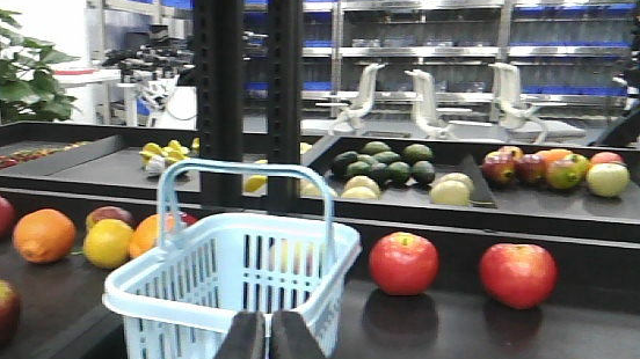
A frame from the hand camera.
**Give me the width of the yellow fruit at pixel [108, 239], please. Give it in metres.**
0.07 metres

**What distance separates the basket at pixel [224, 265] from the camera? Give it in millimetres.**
737 millimetres

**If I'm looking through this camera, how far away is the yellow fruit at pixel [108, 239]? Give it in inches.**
37 inches

